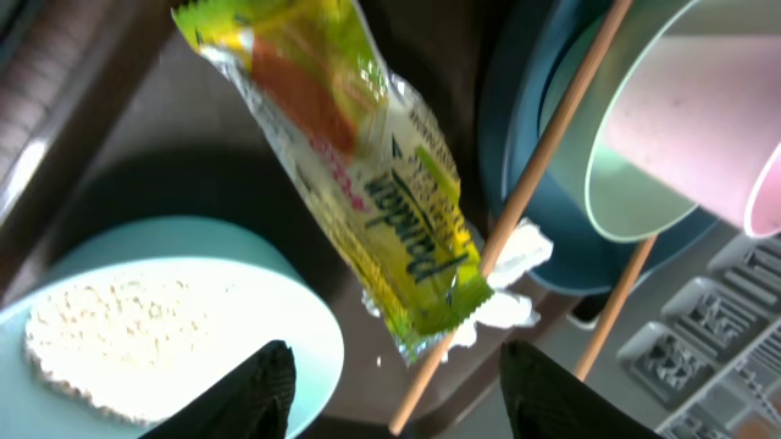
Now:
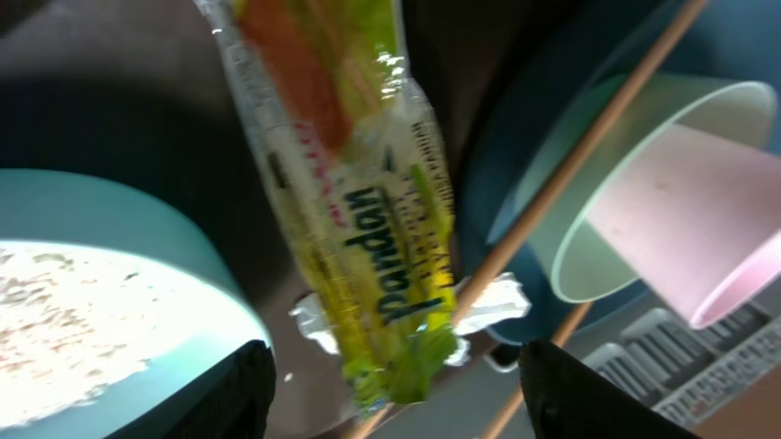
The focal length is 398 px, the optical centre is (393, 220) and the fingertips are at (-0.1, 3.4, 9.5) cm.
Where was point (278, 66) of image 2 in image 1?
[288, 99]
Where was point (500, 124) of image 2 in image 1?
[491, 91]
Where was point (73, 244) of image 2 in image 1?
[172, 258]
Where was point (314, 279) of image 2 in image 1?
[350, 257]
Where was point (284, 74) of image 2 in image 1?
[293, 104]
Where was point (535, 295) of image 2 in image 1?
[588, 242]
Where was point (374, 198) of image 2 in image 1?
[389, 182]
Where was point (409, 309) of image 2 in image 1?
[439, 267]
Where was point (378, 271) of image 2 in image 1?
[404, 240]
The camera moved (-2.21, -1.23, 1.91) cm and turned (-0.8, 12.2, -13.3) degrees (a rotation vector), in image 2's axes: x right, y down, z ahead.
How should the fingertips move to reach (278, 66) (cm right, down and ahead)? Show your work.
Same point in image 1: (288, 99)
Lens distortion: small
Without the rotation = (288, 99) rotated by (0.8, -12.2, 13.3) degrees = (226, 50)
Parallax in x = 226 − 278 = -52 px
Pixels from centre = 226 − 393 = -167 px
Depth = (focal length × move right − pixels from centre × move ahead) ÷ parallax = (398 × (-2.21) − (-167) × 1.91) ÷ (-52) = (-879.58 − (-318.97)) ÷ (-52) = -560.61 ÷ (-52) = 10.8 cm
Right of the camera = (x − centre x) × depth ÷ focal length = (278 − 393) × 10.8 ÷ 398 = -3.1 cm
Down from the camera = (y − centre y) × depth ÷ focal length = (66 − 220) × 10.8 ÷ 398 = -4.2 cm
Offset = (right, down, depth) − fingertips = (-3.1, -4.2, 10.8) − (-0.1, 3.4, 9.5) = (-3.0, -7.6, 1.3) cm
Would the fingertips close on that exact spot? no
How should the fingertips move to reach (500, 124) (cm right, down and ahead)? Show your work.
Same point in image 1: (491, 91)
Lens distortion: small
Without the rotation = (491, 91) rotated by (0.8, -12.2, 13.3) degrees = (432, 105)
Parallax in x = 432 − 500 = -68 px
Pixels from centre = 432 − 393 = 39 px
Depth = (focal length × move right − pixels from centre × move ahead) ÷ parallax = (398 × (-2.21) − 39 × 1.91) ÷ (-68) = (-879.58 − 74.49) ÷ (-68) = -954.07 ÷ (-68) = 14.0 cm
Right of the camera = (x − centre x) × depth ÷ focal length = (500 − 393) × 14.0 ÷ 398 = 3.8 cm
Down from the camera = (y − centre y) × depth ÷ focal length = (124 − 220) × 14.0 ÷ 398 = -3.4 cm
Offset = (right, down, depth) − fingertips = (3.8, -3.4, 14.0) − (-0.1, 3.4, 9.5) = (3.9, -6.8, 4.5) cm
Would the fingertips close on that exact spot? no
